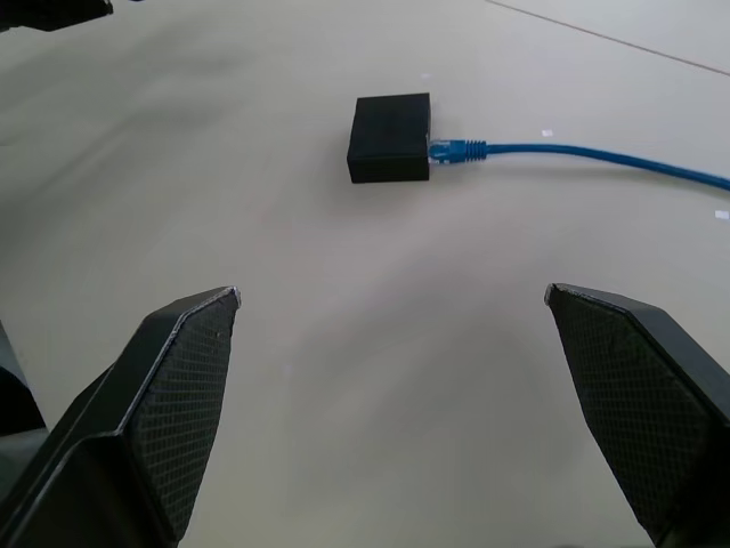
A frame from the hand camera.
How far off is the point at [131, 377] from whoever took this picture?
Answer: Approximately 0.063 m.
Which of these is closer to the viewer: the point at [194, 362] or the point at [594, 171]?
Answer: The point at [194, 362] sits closer.
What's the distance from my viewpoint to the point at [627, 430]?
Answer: The point at [627, 430] sits about 0.072 m away.
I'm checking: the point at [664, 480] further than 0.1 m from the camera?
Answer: no
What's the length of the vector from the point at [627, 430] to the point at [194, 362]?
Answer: Straight line: 0.072 m.
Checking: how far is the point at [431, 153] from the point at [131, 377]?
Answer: Somewhere around 0.188 m.
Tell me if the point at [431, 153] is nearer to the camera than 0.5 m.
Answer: yes
